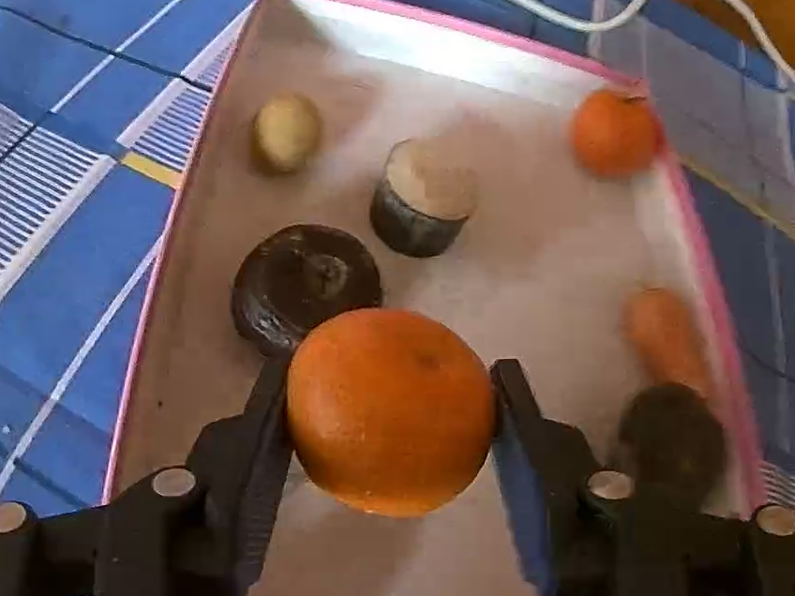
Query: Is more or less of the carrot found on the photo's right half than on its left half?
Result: More.
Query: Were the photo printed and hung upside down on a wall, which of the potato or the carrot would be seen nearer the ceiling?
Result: The carrot.
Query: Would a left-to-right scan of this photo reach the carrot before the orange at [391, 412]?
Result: No.
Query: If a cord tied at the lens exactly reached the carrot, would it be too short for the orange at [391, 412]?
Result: No.
